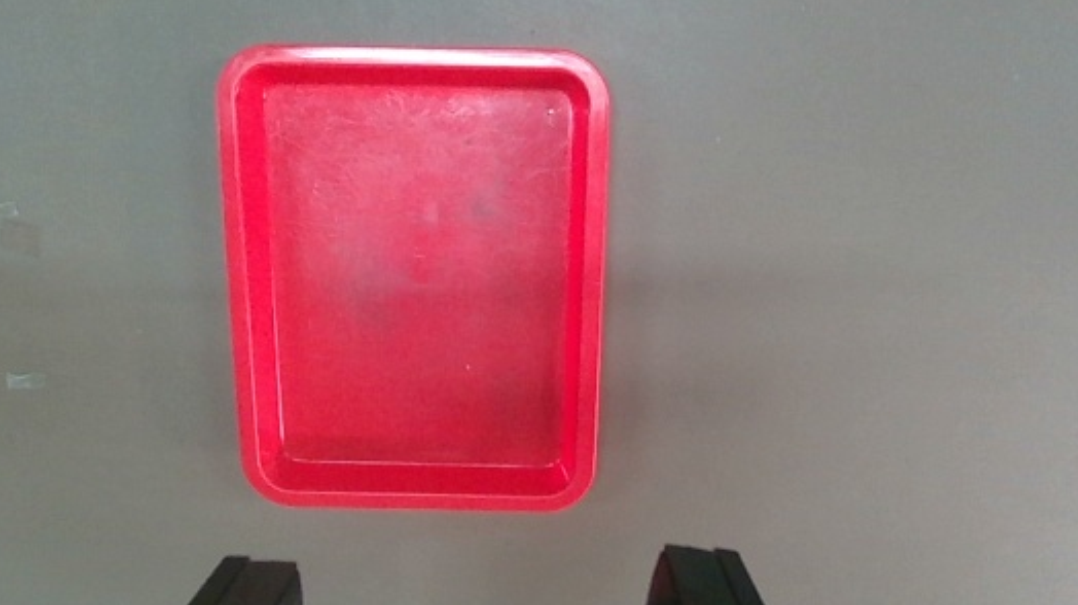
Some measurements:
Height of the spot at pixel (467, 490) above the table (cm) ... 2.3
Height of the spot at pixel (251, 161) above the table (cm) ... 1.6
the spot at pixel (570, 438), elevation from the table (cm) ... 1.7
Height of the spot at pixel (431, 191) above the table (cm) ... 0.0
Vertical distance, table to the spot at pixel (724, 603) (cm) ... 40.2
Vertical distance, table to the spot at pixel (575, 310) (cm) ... 1.8
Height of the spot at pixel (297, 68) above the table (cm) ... 2.2
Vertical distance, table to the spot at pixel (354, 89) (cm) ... 0.0
